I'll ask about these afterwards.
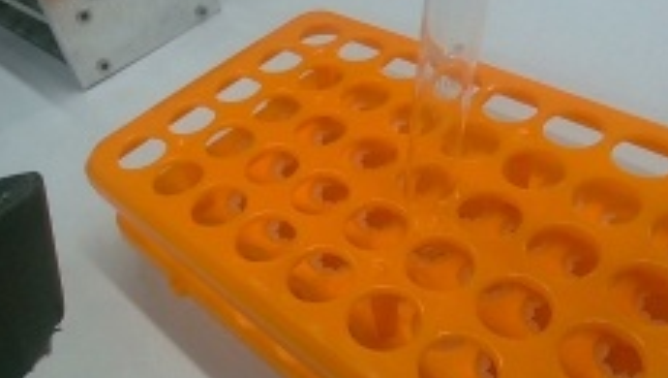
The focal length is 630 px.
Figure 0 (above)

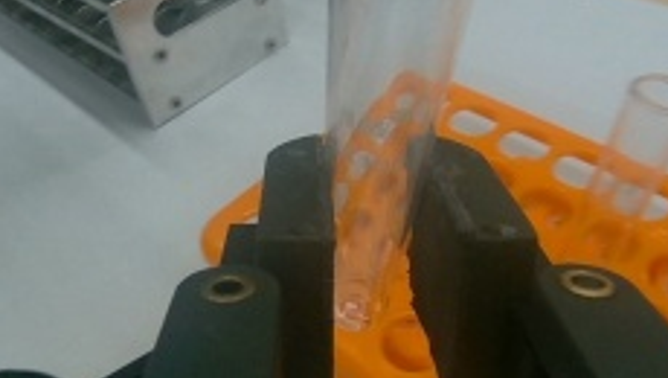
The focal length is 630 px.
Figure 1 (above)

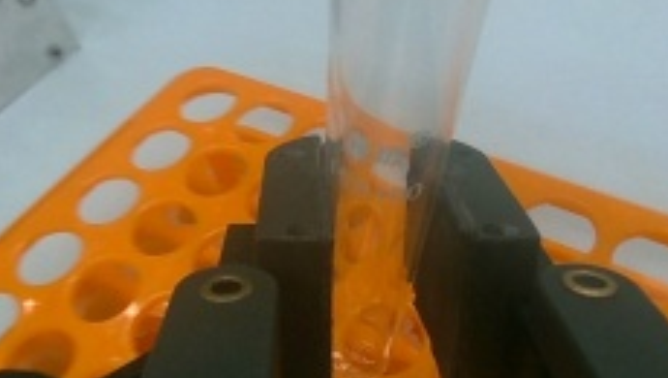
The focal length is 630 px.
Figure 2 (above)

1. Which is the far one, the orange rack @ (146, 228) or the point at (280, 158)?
the orange rack @ (146, 228)
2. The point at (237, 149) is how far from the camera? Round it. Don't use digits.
eighteen centimetres
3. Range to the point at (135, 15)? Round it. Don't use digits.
thirty-three centimetres
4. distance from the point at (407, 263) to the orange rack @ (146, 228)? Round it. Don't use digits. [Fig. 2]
ten centimetres
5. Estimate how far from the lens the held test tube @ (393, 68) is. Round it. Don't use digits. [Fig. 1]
seven centimetres
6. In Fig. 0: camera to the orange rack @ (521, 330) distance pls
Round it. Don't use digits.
fifteen centimetres
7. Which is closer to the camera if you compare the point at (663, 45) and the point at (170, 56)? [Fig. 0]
the point at (663, 45)
